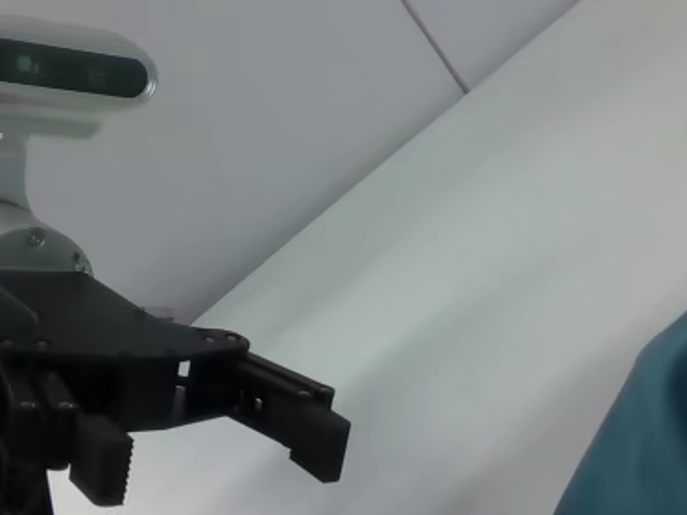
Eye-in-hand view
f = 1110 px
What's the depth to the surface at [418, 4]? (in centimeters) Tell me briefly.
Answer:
From the lens, the surface at [418, 4] is about 84 centimeters away.
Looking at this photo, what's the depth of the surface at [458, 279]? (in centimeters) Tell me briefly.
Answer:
Measured from the camera, the surface at [458, 279] is 60 centimeters away.
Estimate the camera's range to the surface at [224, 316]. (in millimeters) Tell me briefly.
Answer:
Looking through the camera, the surface at [224, 316] is about 796 millimeters away.
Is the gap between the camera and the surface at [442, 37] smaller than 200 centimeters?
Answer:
yes
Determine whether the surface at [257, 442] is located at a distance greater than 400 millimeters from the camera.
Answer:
yes
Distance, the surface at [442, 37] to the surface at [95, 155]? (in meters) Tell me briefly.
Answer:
The real-world distance between the surface at [442, 37] and the surface at [95, 155] is approximately 0.28 meters.
